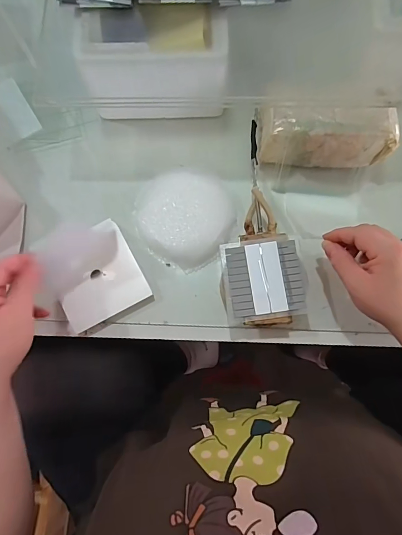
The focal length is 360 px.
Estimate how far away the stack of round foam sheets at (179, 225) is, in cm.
44.0
